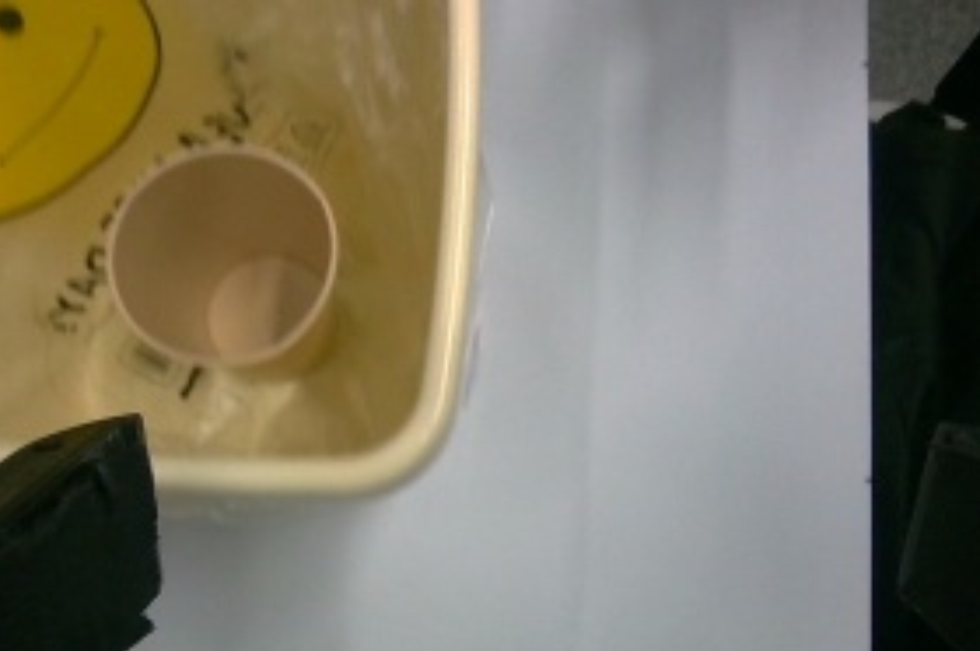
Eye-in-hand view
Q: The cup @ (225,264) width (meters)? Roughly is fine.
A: 0.08 meters
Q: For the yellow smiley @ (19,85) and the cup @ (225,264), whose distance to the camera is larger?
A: The cup
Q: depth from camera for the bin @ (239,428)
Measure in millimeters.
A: 316 millimeters
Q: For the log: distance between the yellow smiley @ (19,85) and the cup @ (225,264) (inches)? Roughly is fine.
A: 4 inches
